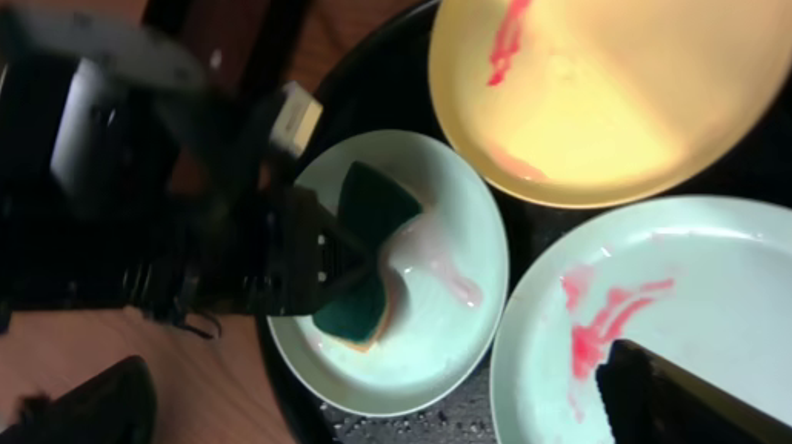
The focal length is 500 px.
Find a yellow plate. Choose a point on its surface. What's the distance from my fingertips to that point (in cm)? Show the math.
Where the fingertips would meet: pixel (363, 390), depth ≈ 9.5 cm
Yellow plate: pixel (617, 40), depth ≈ 26.1 cm
Ahead = object depth - fingertip depth = 26.1 - 9.5 = 16.6 cm
Right of the fingertips ≈ 13.3 cm
Down from the fingertips ≈ -12.2 cm
Distance = √(ahead² + right² + down²) = √(16.6² + 13.3² + (-12.2)²) = 24.5 cm
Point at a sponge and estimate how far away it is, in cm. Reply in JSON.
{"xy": [377, 206], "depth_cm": 34.0}
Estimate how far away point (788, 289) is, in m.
0.212
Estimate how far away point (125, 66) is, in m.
0.173
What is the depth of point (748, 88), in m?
0.214
